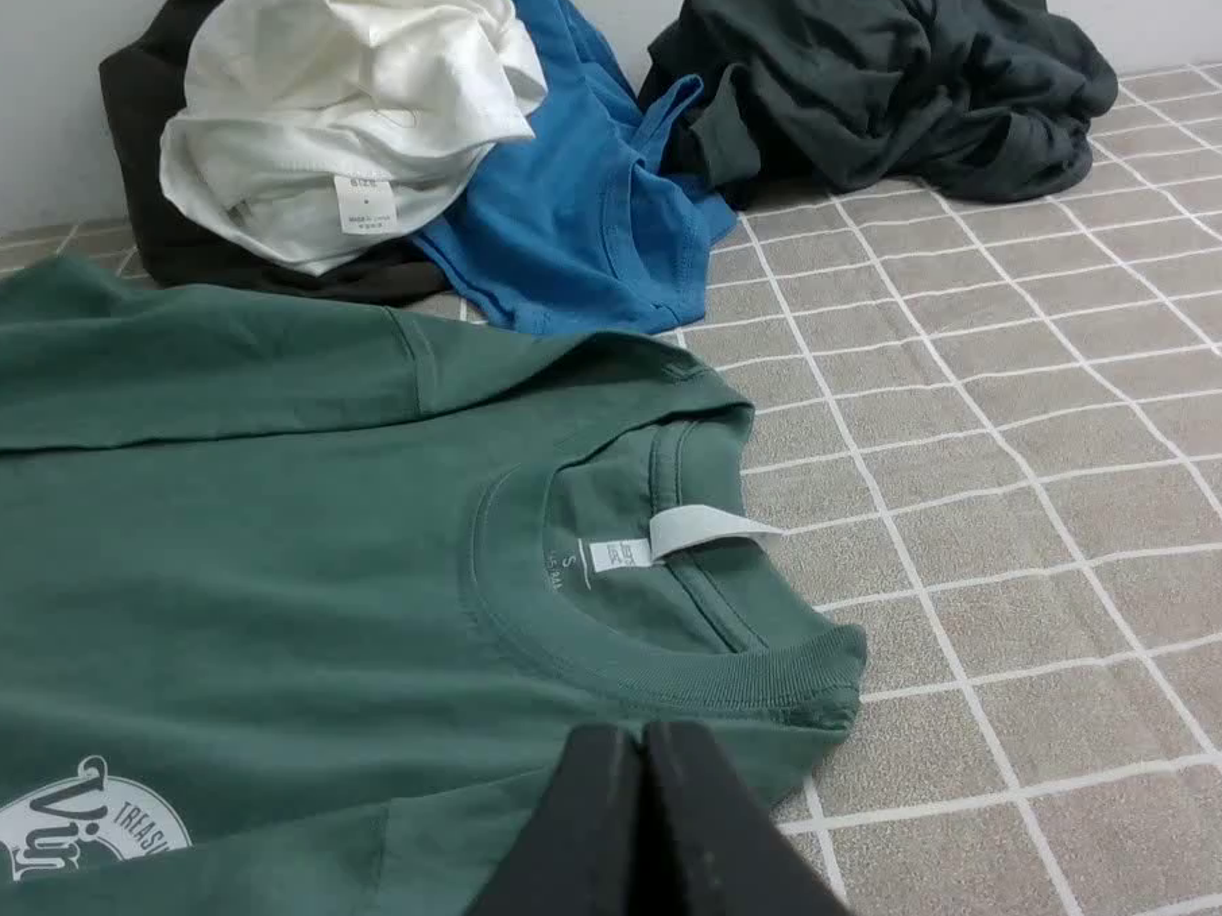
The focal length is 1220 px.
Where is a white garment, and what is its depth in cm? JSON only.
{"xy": [367, 84], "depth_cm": 60.5}
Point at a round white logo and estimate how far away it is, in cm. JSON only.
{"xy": [85, 822], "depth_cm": 33.0}
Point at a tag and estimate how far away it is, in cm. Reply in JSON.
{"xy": [362, 194], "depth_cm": 59.1}
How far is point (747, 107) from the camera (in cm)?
63.7
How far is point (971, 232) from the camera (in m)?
0.61
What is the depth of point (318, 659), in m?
0.38
